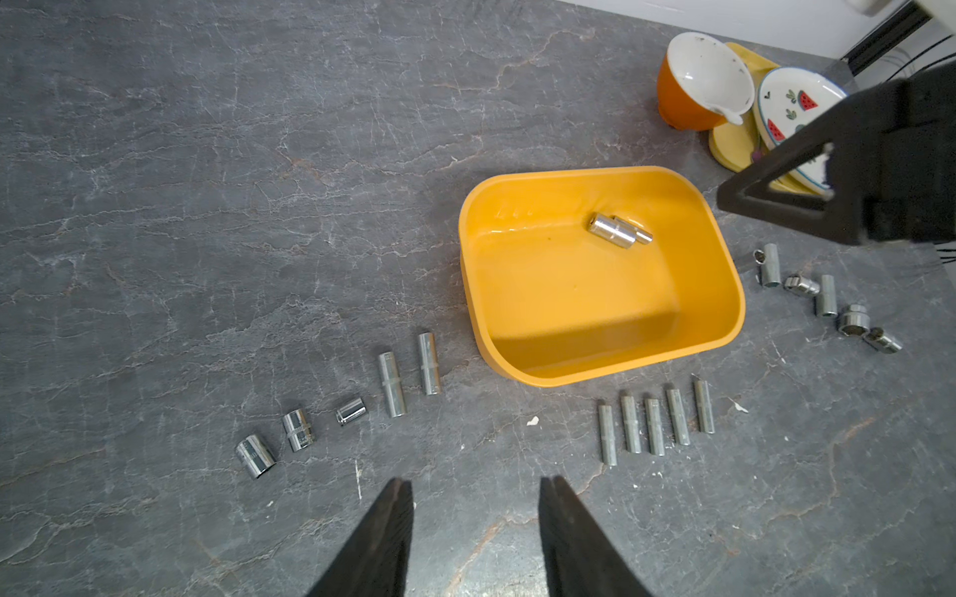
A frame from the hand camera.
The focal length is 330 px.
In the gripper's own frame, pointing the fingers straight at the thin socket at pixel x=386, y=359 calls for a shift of 0.071 m to the left and 0.073 m down.
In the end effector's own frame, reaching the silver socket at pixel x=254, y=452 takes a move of 0.153 m to the left, 0.105 m down and 0.101 m forward.
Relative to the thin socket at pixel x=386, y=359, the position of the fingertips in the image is lower.
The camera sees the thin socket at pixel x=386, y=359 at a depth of 0.269 m.
